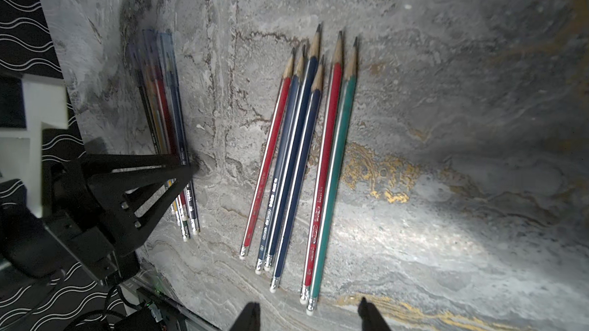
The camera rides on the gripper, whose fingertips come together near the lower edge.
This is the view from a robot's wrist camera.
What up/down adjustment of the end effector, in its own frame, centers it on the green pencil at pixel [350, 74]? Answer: Up 2.9 in
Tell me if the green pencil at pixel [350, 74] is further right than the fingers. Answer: Yes
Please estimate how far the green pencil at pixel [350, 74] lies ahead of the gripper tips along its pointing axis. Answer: 3.4 in
